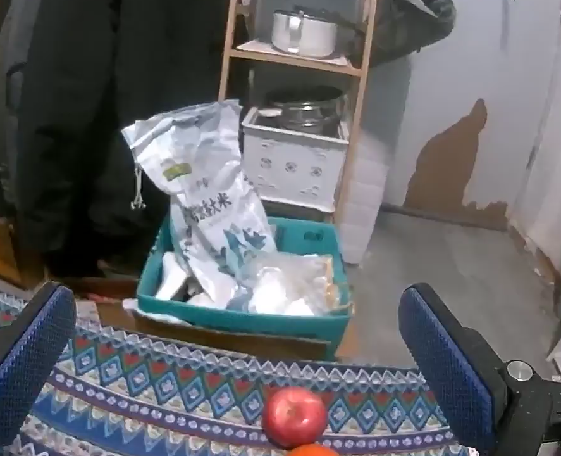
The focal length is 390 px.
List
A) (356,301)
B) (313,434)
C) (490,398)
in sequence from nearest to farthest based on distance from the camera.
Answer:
(490,398) < (313,434) < (356,301)

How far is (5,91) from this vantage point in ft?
1.841

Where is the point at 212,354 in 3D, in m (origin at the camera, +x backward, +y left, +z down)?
(-0.489, 0.086, 0.168)

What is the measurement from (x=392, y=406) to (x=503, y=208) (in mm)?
1585

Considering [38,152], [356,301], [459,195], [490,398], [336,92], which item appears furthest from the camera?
[459,195]

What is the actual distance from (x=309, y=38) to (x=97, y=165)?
0.509m

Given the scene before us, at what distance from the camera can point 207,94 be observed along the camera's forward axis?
76.4 cm

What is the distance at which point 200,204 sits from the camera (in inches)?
25.97

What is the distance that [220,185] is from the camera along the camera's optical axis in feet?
2.367

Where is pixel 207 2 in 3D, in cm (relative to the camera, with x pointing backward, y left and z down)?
(-75.7, 15.5, -50.1)

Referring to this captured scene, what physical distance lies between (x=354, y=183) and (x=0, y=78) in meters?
0.992

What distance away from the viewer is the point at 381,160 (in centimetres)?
114.8

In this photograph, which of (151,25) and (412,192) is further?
(412,192)

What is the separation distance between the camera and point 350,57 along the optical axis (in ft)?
2.714

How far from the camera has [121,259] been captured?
3.269 feet

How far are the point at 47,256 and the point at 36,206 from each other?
35.5 centimetres

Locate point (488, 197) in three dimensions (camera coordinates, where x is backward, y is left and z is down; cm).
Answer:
(-167.6, -99.8, -11.6)

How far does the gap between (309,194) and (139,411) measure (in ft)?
1.873

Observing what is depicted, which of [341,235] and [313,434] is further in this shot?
[341,235]

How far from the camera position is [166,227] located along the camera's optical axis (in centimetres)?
75.0

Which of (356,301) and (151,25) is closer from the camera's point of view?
(151,25)

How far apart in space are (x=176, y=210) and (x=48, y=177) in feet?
0.832

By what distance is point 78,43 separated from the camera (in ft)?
1.786
